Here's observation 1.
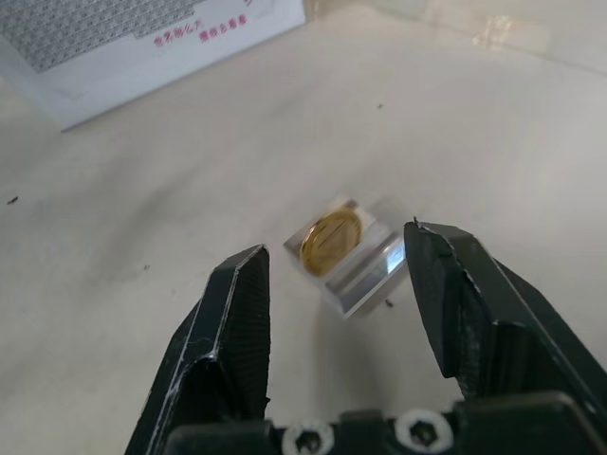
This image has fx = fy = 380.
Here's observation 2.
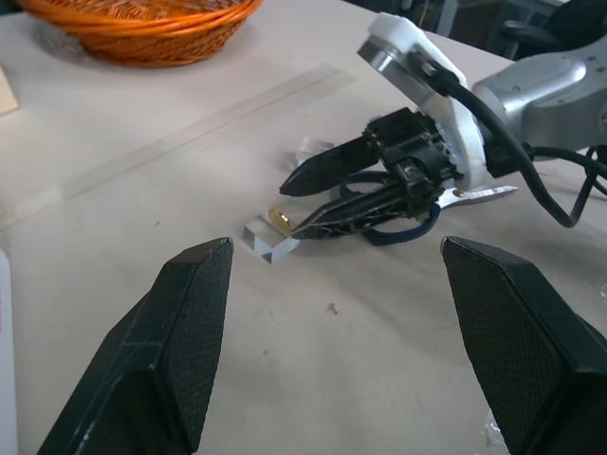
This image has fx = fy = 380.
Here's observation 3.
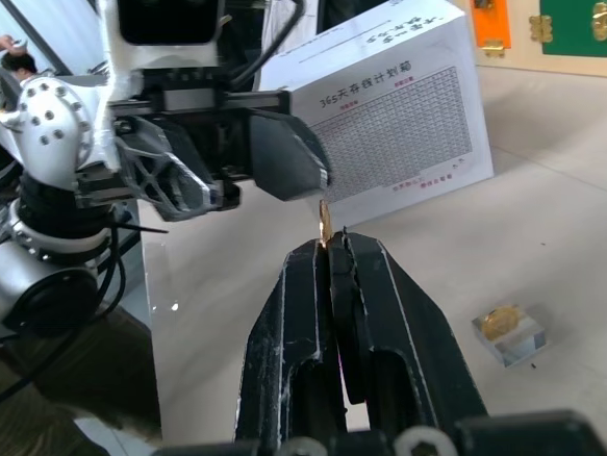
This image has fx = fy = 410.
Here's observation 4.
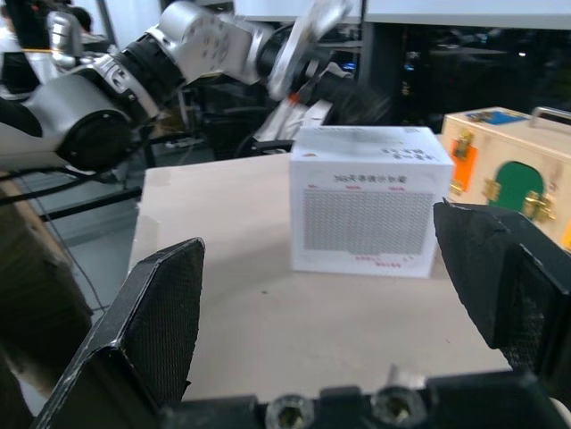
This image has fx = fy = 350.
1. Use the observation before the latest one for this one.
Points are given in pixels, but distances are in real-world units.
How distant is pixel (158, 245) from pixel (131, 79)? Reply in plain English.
About 35.5 cm.
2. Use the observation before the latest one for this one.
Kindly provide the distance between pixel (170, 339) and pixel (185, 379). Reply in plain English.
Roughly 5.2 cm in a straight line.
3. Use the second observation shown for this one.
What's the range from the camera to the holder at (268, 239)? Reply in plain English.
26.0 cm, roughly.
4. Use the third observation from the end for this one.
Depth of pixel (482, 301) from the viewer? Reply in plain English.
About 8.1 cm from the camera.
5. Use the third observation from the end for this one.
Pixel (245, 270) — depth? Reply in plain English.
Estimated at 25.0 cm.
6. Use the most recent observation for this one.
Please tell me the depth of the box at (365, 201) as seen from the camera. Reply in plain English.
About 36.8 cm.
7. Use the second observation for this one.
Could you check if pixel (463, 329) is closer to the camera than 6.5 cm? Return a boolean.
False
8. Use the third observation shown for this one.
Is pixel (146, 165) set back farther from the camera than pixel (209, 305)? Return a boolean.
False
